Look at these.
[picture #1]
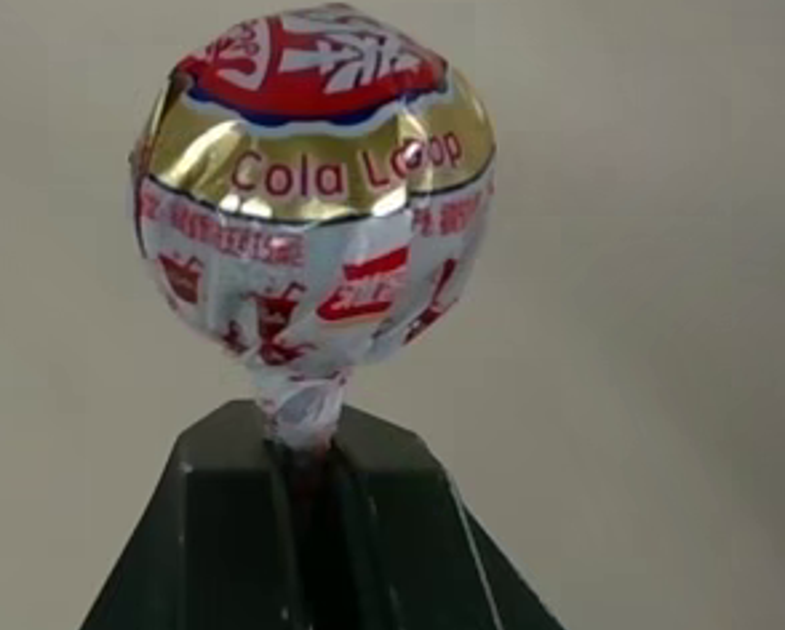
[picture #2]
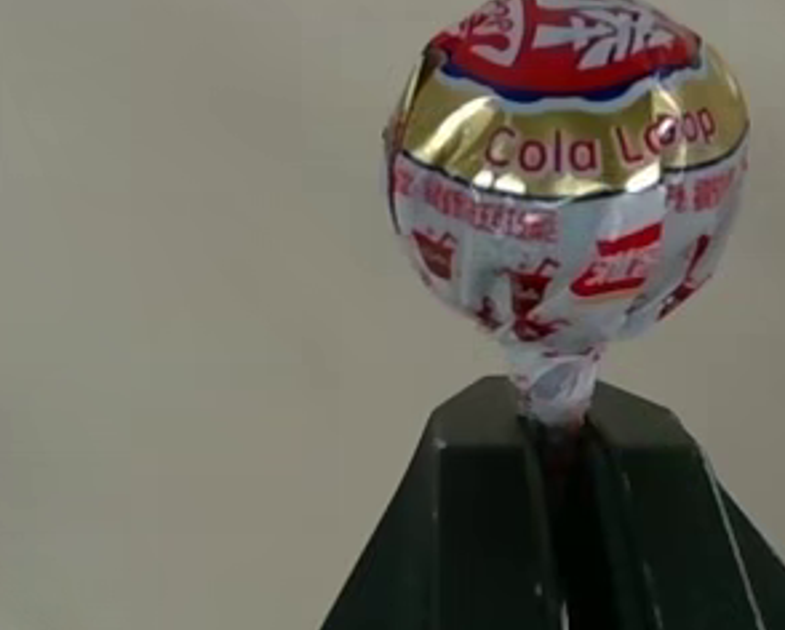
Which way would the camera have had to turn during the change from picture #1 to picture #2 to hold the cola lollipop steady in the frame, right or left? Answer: right
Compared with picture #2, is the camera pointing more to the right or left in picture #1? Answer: right
